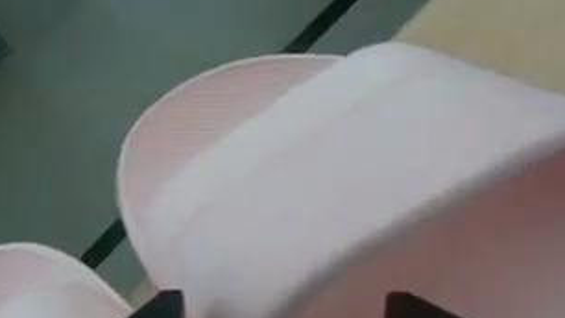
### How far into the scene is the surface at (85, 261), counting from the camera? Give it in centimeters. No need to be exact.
154 centimeters.

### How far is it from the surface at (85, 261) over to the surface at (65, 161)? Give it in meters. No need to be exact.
0.41 meters.

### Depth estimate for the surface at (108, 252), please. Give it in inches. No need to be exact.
60 inches.

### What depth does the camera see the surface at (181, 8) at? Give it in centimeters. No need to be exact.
212 centimeters.

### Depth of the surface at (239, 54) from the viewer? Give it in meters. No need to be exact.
1.86 meters.

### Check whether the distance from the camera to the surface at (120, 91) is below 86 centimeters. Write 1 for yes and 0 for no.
0

